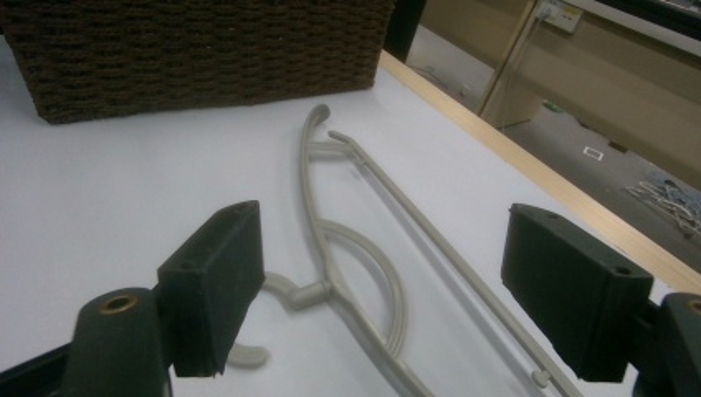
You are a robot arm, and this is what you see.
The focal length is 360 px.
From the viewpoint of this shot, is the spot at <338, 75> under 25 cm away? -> no
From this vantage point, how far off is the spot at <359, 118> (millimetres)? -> 446 mm
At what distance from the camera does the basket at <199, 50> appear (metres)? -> 0.35 m
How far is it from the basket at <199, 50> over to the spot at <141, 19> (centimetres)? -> 5 cm
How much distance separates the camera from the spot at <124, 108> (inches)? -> 14 in
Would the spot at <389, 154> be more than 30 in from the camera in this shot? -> no
